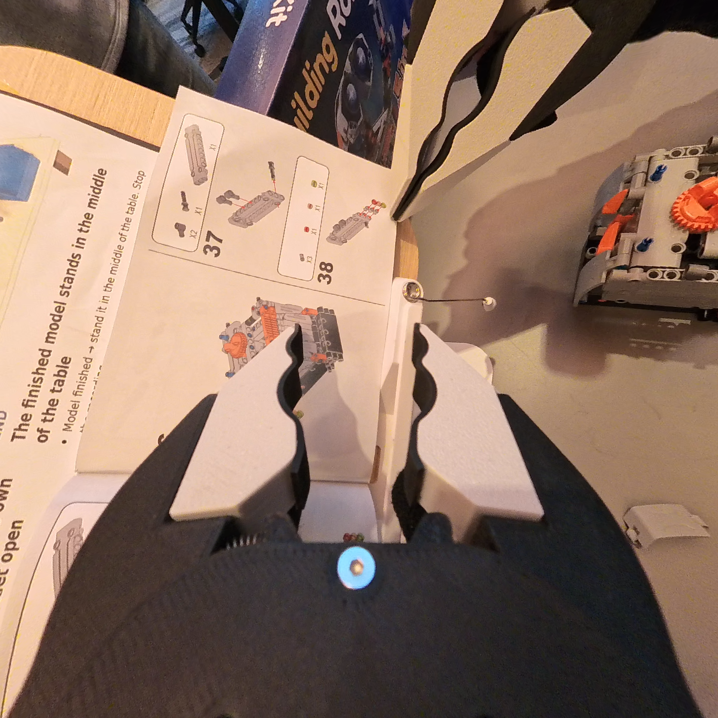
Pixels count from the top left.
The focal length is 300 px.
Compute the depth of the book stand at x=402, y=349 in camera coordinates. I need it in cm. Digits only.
15.7
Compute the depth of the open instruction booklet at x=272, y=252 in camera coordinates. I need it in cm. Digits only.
15.4
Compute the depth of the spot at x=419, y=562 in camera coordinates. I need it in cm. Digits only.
5.0
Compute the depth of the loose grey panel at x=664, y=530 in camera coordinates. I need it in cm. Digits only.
21.4
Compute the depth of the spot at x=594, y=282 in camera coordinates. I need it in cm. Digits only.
21.0
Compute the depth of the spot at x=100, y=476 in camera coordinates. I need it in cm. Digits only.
12.0
